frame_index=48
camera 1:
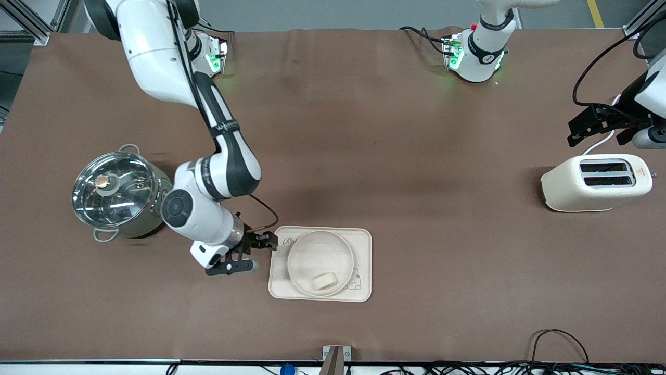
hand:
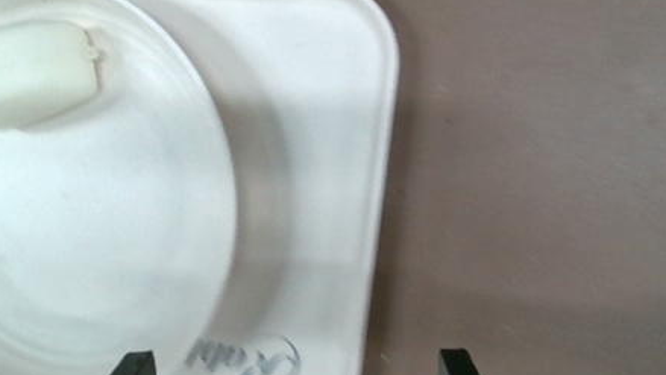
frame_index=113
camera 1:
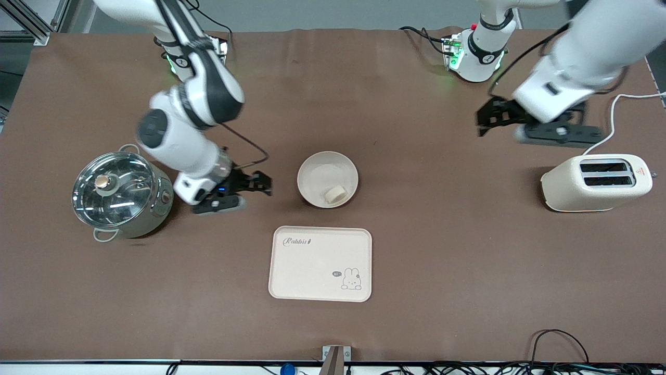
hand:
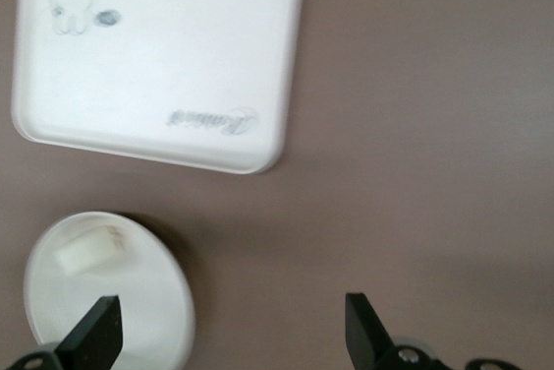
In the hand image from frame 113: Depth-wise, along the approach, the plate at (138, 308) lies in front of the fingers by 22.8 centimetres.
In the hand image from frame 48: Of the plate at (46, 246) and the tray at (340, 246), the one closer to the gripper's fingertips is the tray.
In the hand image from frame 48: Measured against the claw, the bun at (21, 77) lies left.
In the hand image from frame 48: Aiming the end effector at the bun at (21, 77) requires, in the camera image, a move up.
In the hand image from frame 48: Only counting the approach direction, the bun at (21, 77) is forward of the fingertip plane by 9.4 centimetres.
